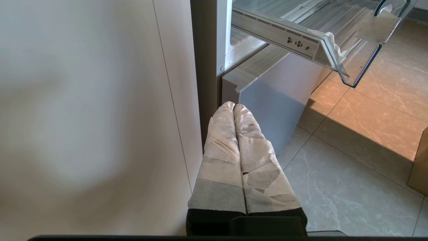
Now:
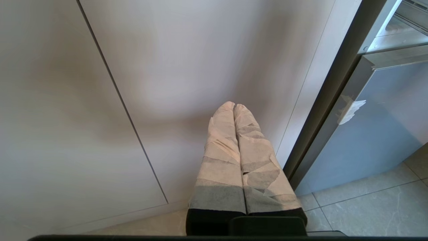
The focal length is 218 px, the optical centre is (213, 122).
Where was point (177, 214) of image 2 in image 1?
out of view
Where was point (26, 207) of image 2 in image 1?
out of view
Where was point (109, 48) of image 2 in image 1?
out of view
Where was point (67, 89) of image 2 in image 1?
out of view
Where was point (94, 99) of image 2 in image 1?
out of view
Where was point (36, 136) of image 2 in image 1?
out of view
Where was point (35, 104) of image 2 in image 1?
out of view
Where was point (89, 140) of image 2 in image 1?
out of view
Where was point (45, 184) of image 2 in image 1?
out of view
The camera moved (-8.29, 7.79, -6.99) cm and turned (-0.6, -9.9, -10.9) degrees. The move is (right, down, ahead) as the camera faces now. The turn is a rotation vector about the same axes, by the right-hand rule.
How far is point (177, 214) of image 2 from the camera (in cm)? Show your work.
Match in image 1: out of view, so can't triangulate
Depth by eye ~ 100.2 cm
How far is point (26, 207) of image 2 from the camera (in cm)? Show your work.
Match in image 1: out of view, so can't triangulate
Depth by eye ~ 66.3 cm
